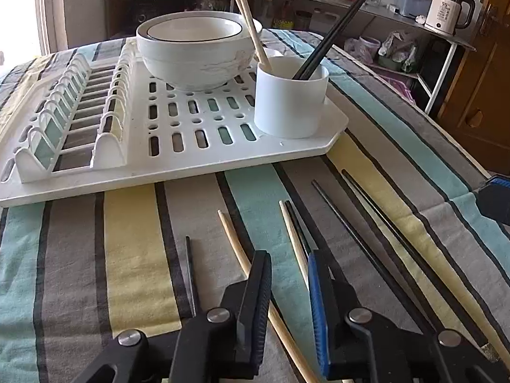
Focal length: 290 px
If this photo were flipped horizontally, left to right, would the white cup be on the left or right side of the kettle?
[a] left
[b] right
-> b
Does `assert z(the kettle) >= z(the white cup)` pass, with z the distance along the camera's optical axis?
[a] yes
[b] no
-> a
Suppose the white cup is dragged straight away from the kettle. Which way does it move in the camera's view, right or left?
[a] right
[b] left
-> b
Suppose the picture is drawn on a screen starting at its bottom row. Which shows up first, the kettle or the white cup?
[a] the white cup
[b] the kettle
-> a
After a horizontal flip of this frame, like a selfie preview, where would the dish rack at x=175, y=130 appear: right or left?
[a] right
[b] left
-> a
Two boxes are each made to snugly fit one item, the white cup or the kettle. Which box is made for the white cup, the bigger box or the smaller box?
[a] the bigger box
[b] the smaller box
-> b
